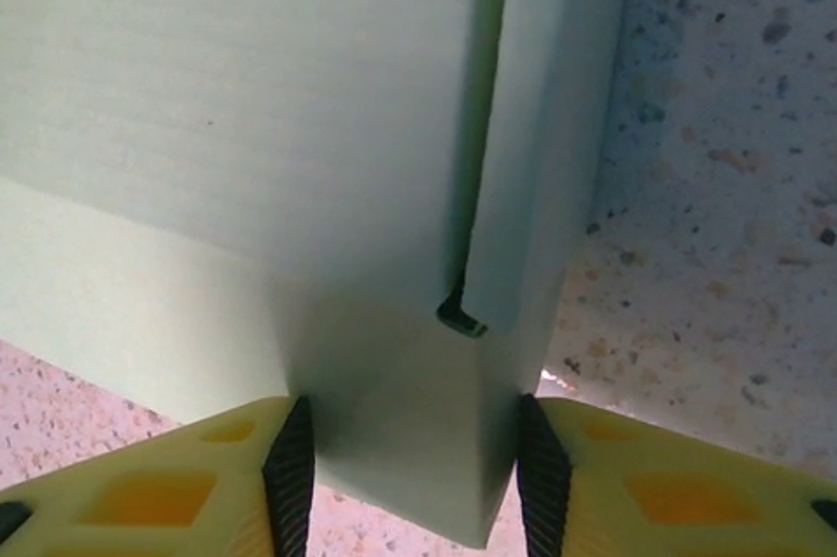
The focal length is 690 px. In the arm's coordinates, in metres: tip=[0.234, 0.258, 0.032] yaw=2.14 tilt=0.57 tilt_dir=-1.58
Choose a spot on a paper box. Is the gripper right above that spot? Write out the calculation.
Paper box: pixel (230, 37)
Spot straight below the gripper: (415, 431)
Offset right in the image: about -0.015 m
Offset up in the image: about 0.052 m
Image right, in the arm's axes = (cos(yaw), sin(yaw)) = (cos(2.14), sin(2.14)) = (-0.539, 0.842)
Image up, in the arm's axes = (-sin(yaw), cos(yaw)) = (-0.842, -0.539)
Move = offset right * image right + offset up * image up = -0.015 * (-0.539, 0.842) + 0.052 * (-0.842, -0.539) = (-0.036, -0.041) m
Target = tip + move = (0.234, 0.258) + (-0.036, -0.041) = (0.198, 0.217) m
Length of the move = sqrt((-0.036)^2 + (-0.041)^2) = 0.055 m
Lined up (within 0.02 m)? 0.055 >= 0.02, so no
